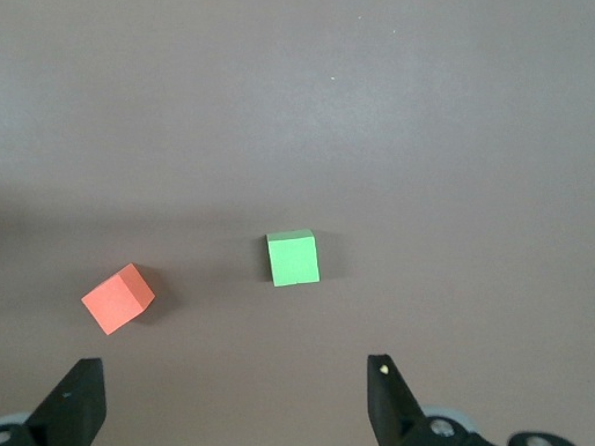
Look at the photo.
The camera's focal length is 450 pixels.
Quick one: in the image, is the orange block located at (123, 296) right of the green cube located at (293, 255) or left of it?
Answer:
Left.
Do you think the orange block located at (123, 296) is narrow enough for the gripper fingers if they open to 20 centimetres? (yes/no)
Answer:
Yes.
